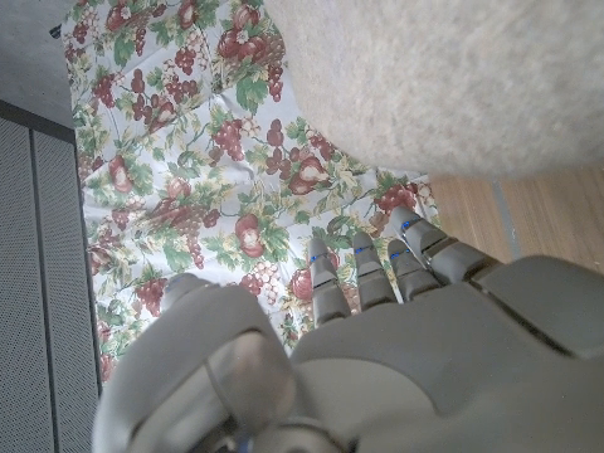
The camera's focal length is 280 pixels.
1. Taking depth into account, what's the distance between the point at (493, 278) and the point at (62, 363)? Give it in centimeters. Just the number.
166
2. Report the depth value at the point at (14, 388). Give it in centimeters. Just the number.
105
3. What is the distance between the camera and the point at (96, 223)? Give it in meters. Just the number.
0.75
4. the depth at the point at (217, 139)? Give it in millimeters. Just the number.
674
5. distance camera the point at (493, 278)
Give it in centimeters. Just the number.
6
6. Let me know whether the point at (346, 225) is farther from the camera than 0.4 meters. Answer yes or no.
yes
